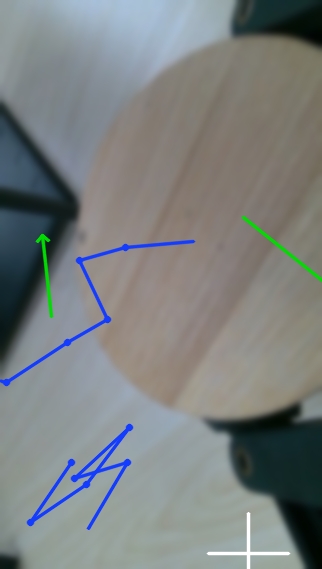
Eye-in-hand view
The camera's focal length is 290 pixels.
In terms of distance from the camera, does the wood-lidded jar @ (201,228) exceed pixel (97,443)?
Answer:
No.
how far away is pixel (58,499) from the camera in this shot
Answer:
24.5cm.
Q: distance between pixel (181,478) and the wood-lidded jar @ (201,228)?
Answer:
16.1cm.
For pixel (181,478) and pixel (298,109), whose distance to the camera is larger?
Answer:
Pixel (181,478).
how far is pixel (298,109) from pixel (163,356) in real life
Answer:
5.2cm.
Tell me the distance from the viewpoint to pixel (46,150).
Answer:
24.6cm.
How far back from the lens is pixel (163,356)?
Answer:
6.3cm.
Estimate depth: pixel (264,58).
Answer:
5.1cm.
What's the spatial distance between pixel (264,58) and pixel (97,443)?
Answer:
23.1cm.
